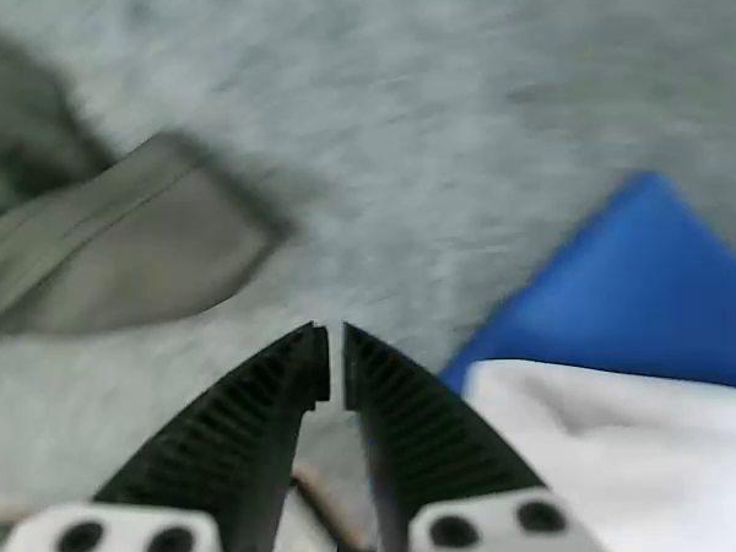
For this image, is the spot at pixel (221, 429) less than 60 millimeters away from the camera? nope
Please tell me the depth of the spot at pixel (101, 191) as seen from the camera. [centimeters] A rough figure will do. The spot at pixel (101, 191) lies at roughly 20 centimeters from the camera.
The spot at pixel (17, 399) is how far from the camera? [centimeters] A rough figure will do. The z-distance from the camera to the spot at pixel (17, 399) is 25 centimeters.
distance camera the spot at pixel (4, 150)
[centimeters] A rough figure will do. Measured from the camera, the spot at pixel (4, 150) is 19 centimeters away.
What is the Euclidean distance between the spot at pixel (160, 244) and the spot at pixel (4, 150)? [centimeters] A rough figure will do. The spot at pixel (160, 244) and the spot at pixel (4, 150) sit about 6 centimeters from each other.
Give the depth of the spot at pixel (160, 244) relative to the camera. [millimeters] In this image, the depth of the spot at pixel (160, 244) is roughly 209 millimeters.
